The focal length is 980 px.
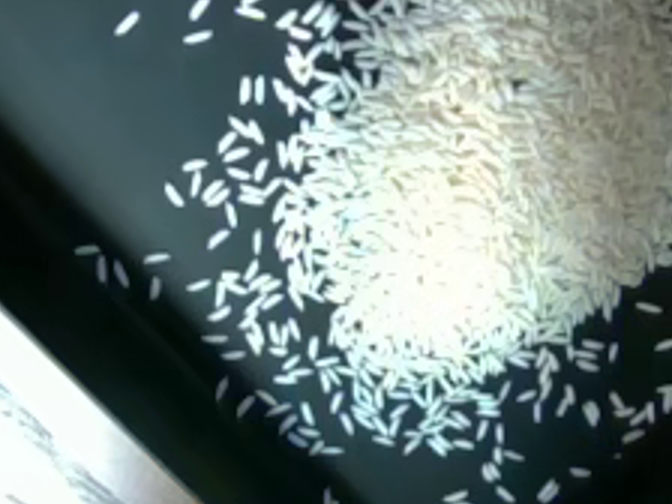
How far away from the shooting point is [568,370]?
265 mm

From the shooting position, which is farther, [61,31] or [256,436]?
[256,436]

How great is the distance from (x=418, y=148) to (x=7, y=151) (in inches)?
3.93

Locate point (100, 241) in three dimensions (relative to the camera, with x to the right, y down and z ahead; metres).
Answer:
(-0.058, -0.002, 0.248)

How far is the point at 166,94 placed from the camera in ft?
0.799

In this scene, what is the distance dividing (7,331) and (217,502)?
2.71 inches

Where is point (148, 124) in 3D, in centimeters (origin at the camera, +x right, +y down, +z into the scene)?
(-4.5, -3.0, 24.4)

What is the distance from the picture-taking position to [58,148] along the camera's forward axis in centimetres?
24.4

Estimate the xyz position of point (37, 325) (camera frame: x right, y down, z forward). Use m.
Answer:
(-0.072, 0.018, 0.240)

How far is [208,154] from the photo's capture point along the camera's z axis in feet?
0.810

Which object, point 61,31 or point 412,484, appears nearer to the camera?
point 61,31

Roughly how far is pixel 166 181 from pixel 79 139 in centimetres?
2.2

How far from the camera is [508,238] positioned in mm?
257

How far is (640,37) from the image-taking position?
9.88 inches

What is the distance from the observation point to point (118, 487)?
0.863 ft

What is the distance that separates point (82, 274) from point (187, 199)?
0.106ft

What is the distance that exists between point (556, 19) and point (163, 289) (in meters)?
0.120

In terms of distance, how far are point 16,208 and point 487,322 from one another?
123 mm

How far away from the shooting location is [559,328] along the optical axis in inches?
10.35

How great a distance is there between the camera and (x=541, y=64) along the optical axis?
250 millimetres
